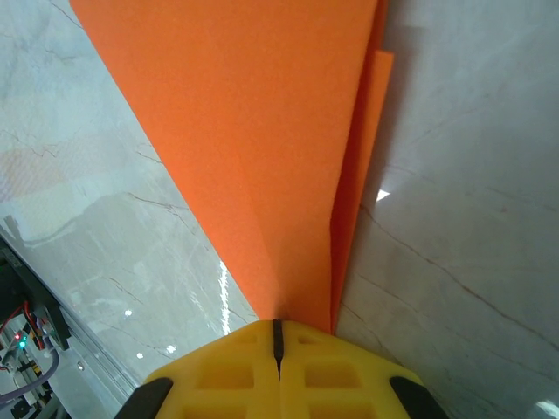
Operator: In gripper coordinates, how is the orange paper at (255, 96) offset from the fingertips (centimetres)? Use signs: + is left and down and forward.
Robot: [+0.5, -6.3, +0.1]
